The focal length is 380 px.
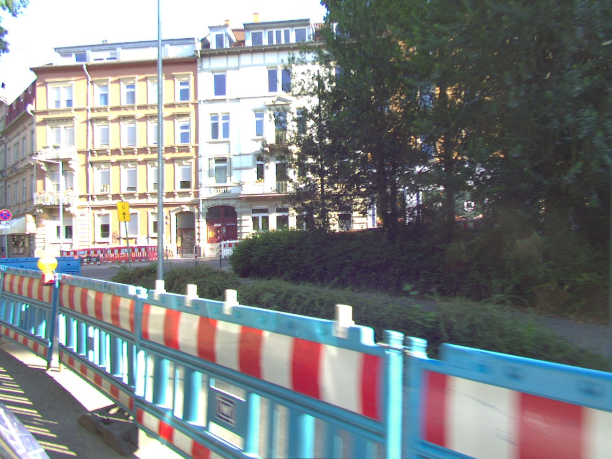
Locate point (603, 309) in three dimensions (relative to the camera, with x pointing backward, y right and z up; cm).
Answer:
(-628, 491, -129)

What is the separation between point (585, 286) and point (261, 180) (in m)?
24.0

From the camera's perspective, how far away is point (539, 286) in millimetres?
7196

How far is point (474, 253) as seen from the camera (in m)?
8.28

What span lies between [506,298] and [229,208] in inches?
937

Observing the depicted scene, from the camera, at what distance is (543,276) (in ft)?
23.8

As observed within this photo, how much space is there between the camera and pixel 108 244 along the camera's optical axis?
97.9 ft

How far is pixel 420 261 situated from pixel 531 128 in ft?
11.2

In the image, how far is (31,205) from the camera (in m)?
31.5

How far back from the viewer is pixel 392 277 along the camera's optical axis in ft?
30.7

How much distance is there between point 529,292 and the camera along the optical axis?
7322 mm

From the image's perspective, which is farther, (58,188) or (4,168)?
(4,168)

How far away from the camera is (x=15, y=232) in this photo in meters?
30.1

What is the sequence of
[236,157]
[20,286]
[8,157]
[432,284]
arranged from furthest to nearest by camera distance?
[8,157] > [236,157] > [432,284] > [20,286]

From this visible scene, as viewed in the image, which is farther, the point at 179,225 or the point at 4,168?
the point at 4,168

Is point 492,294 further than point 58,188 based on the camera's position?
No

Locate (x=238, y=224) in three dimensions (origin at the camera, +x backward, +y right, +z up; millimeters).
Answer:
(-28774, -5045, 341)

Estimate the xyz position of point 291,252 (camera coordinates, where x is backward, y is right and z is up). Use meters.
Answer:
(-11.52, -0.43, -0.67)

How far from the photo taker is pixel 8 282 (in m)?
5.36

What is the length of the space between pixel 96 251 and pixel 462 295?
89.9ft

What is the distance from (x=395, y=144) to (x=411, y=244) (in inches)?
92.2

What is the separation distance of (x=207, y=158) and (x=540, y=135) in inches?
983

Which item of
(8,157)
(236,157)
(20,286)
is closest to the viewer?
(20,286)
